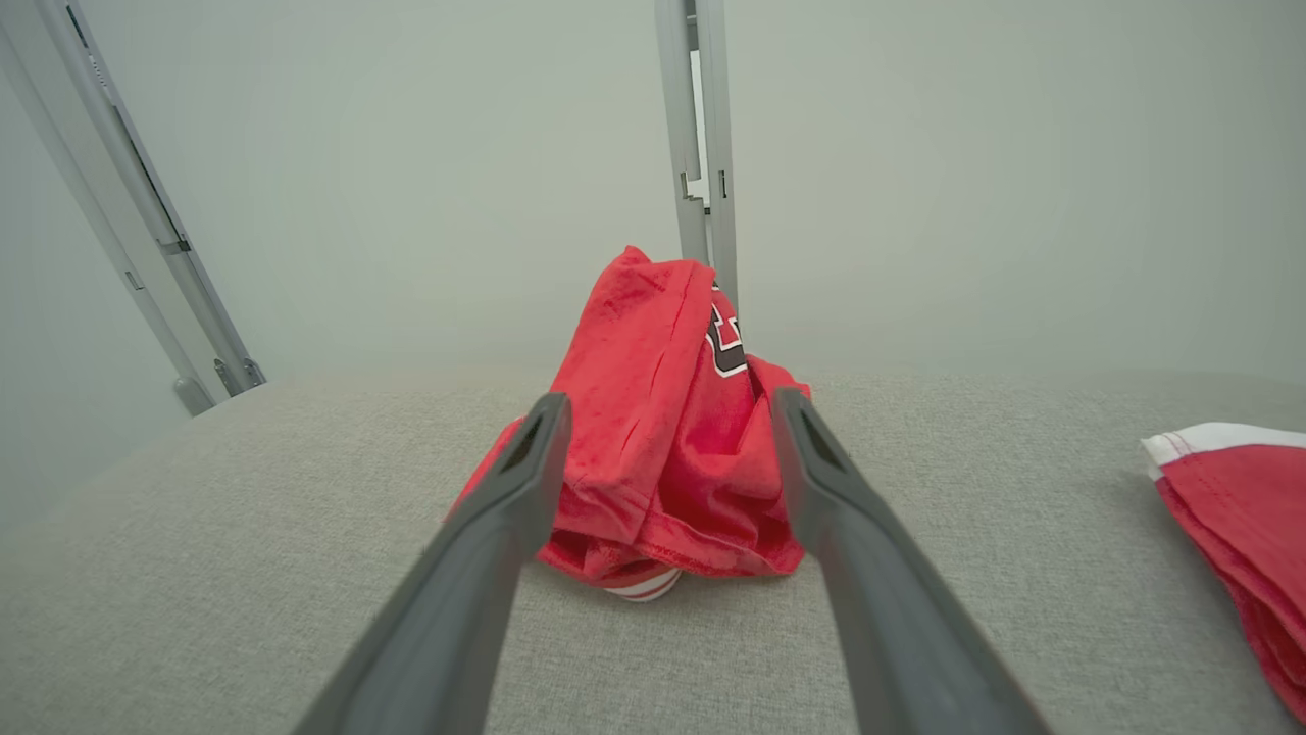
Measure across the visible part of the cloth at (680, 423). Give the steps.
True span ≈ 16.9 cm
Opposite edges: (668, 590), (692, 261)
Span in the image = √((692 - 668)² + (590 - 261)²) = 330 px
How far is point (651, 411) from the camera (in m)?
0.214
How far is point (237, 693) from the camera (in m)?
0.230
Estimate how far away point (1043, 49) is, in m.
0.511
